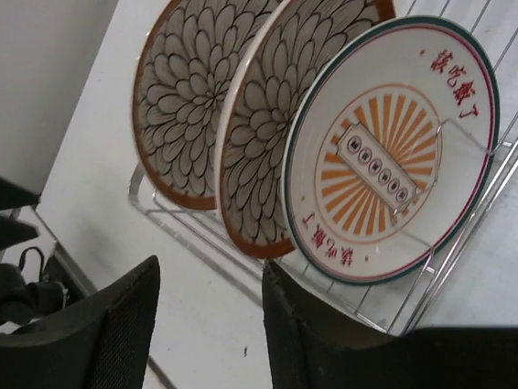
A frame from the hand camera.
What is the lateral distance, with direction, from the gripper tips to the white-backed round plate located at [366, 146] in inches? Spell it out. Four inches to the right.
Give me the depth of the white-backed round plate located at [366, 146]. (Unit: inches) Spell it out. Nine inches.
